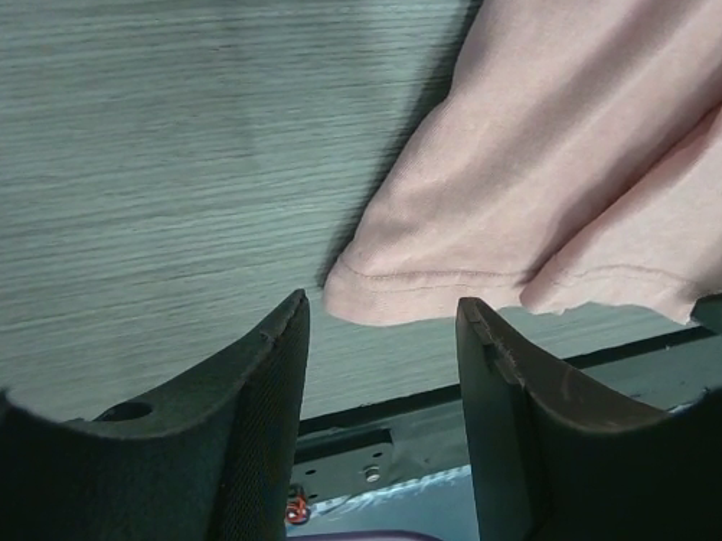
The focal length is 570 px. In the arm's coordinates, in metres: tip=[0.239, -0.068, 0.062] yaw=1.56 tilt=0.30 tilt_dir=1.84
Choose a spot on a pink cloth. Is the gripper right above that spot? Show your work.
Pink cloth: pixel (652, 106)
Where the gripper would land: (341, 179)
Error right in the picture: about 0.112 m
Error up in the picture: about 0.009 m
Picture right, in the arm's axes = (cos(yaw), sin(yaw)) = (cos(1.56), sin(1.56)) = (0.011, 1.000)
Picture up, in the arm's axes = (-sin(yaw), cos(yaw)) = (-1.000, 0.011)
Move = error right * picture right + error up * picture up = 0.112 * (0.011, 1.000) + 0.009 * (-1.000, 0.011) = (-0.008, 0.112) m
New position = tip + move = (0.239, -0.068) + (-0.008, 0.112) = (0.231, 0.044) m
Distance to move = sqrt((-0.008)^2 + 0.112^2) = 0.112 m
Lined up (within 0.02 m)? 0.112 >= 0.02, so no
